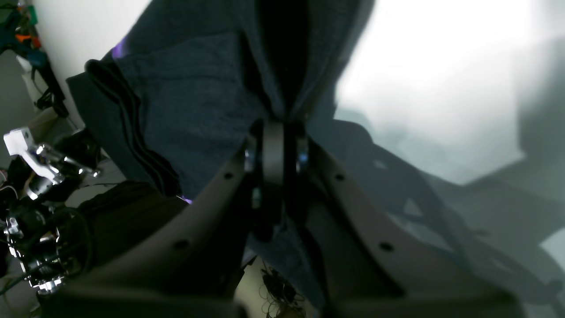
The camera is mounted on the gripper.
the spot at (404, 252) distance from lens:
5.5 cm
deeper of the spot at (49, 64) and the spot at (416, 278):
the spot at (49, 64)
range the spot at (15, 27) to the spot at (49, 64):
11.2 cm
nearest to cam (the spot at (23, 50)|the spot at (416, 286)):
the spot at (416, 286)
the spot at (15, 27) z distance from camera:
64.0 cm
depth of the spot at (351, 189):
7.7 cm
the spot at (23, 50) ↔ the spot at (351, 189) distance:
99.6 cm
